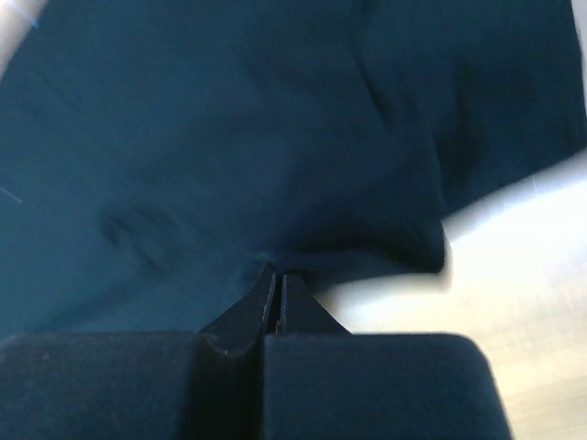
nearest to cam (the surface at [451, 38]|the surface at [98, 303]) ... the surface at [451, 38]
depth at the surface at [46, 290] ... 304mm
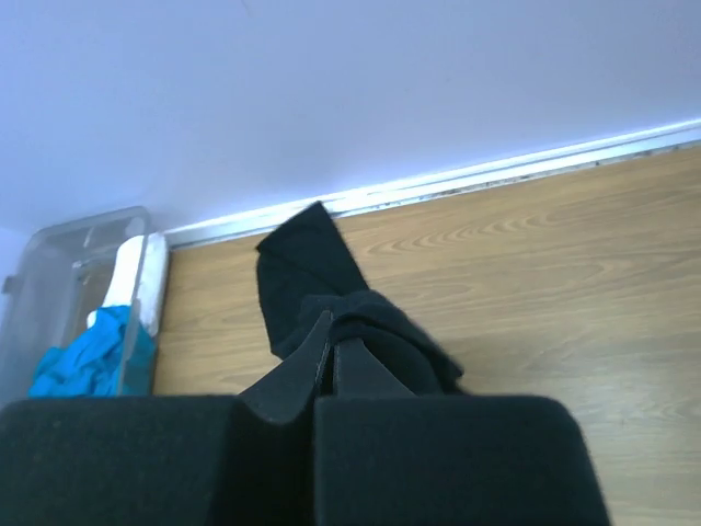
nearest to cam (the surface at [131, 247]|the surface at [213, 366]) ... the surface at [213, 366]
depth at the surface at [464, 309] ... 547mm
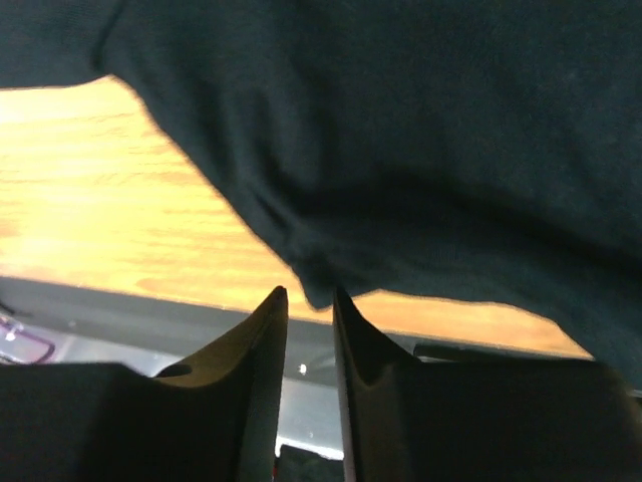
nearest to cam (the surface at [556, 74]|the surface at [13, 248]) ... the surface at [556, 74]
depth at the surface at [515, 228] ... 122mm
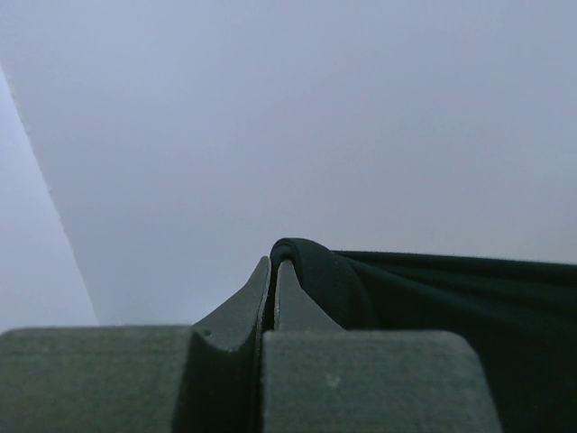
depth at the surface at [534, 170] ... 594mm
